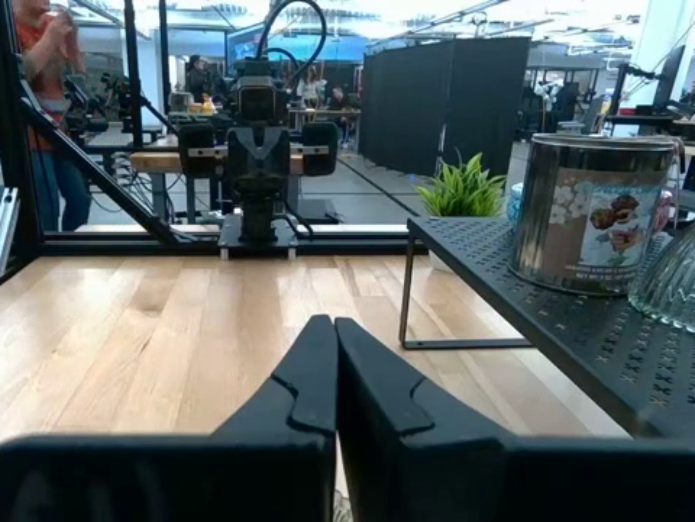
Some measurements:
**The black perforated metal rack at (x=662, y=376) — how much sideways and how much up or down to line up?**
0.149 metres to the right, 0.062 metres down.

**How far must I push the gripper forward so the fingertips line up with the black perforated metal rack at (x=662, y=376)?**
About 0.076 metres.

